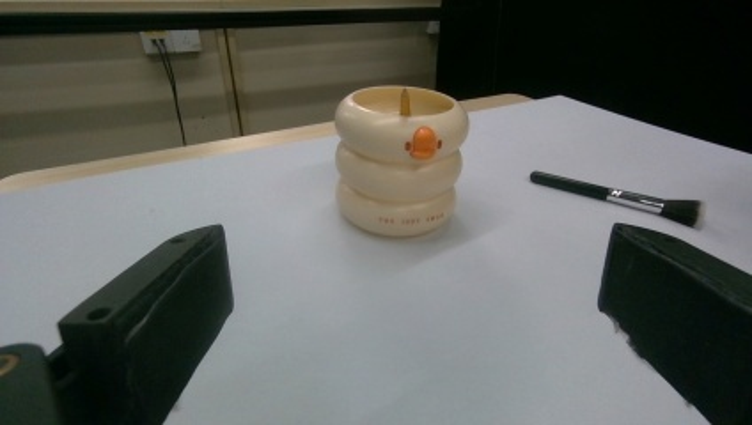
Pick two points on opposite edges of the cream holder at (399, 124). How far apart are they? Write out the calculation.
True size ≈ 9.6 cm
Opposite edges: (337, 162), (462, 162)
Size in pixels = 462 - 337 = 125 px
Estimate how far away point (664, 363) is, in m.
0.068
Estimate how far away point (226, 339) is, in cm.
22.2
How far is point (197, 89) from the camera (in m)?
1.345
